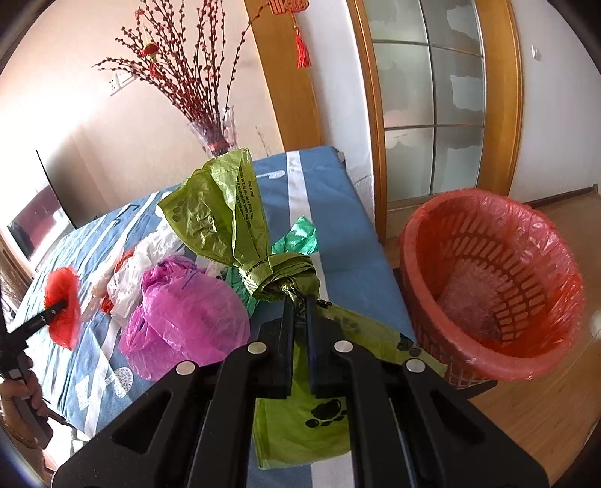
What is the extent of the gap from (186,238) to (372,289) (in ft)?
0.524

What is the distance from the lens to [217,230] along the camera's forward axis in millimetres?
123

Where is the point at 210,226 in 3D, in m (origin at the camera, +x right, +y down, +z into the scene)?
(-0.050, -0.010, 0.123)

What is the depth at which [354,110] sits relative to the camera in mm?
784

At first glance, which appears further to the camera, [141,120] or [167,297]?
[141,120]

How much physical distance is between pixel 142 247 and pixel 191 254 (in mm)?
71

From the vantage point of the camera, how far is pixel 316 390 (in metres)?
0.064

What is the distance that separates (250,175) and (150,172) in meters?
1.051

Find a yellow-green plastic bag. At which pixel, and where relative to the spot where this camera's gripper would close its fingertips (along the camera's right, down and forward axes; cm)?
(222, 210), offset (-4.5, -5.5, -0.5)

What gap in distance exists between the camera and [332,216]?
0.968 feet

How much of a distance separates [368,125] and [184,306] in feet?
2.997

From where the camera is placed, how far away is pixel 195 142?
0.827 meters

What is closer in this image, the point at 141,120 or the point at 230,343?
the point at 230,343

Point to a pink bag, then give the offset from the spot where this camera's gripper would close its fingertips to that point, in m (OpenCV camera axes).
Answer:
(188, 315), offset (-0.091, 0.021, 0.035)

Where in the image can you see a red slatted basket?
(409, 240)

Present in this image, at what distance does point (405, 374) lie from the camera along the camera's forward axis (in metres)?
0.060

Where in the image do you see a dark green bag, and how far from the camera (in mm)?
(290, 238), 227 mm

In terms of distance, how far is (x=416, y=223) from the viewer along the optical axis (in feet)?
0.861

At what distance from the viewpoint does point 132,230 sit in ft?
1.341

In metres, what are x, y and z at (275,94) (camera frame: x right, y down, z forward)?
(-0.088, -0.548, 0.716)

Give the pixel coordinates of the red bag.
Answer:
(64,297)

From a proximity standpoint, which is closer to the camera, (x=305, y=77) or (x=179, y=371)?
(x=179, y=371)
